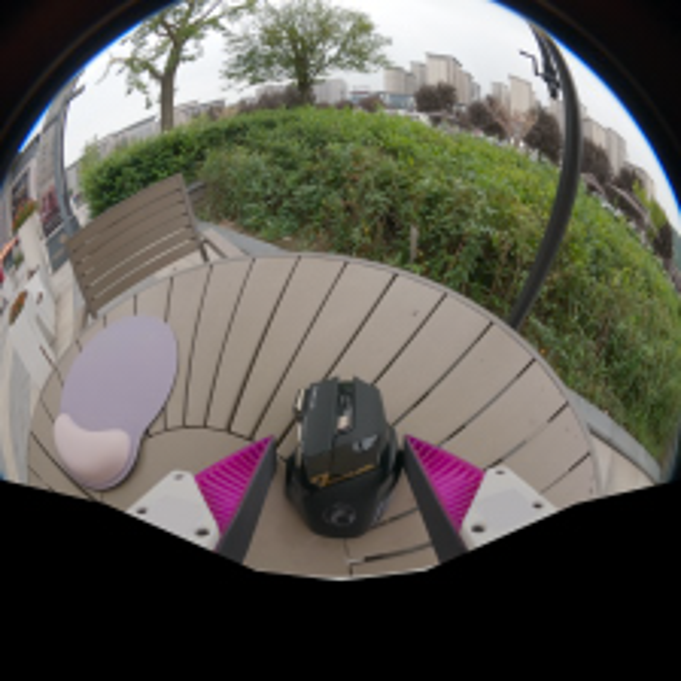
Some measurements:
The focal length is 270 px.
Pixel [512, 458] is 0.0 cm above the table.
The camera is 21.1 cm above the table.
